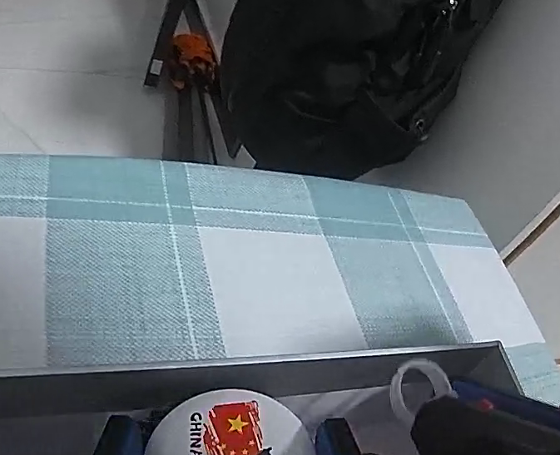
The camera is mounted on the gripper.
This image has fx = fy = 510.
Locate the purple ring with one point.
I can't find the purple ring in this picture.
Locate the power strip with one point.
I can't spot any power strip.
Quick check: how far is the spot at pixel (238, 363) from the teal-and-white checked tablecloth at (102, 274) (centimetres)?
9.9 cm
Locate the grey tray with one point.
(27, 399)
